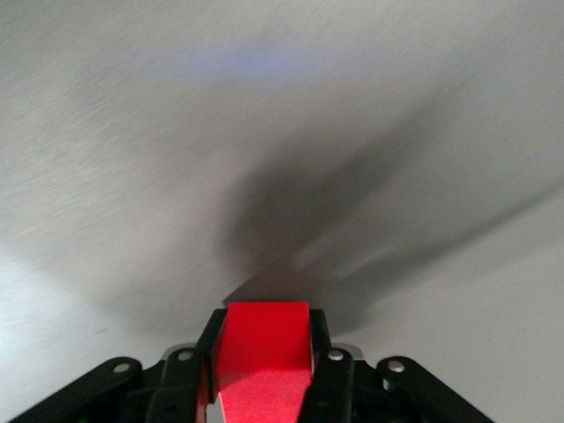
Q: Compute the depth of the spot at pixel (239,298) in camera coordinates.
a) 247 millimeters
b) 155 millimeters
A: b)
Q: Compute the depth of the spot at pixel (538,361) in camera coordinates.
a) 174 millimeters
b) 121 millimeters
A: a)
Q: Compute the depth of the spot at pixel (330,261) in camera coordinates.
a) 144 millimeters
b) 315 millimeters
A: a)
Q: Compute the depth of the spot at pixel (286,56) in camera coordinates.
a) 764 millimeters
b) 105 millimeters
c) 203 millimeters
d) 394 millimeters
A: b)
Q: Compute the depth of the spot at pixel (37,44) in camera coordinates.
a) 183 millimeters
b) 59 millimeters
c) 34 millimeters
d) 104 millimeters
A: d)
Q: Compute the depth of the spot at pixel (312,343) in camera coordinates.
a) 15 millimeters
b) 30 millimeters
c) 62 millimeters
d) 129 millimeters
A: d)
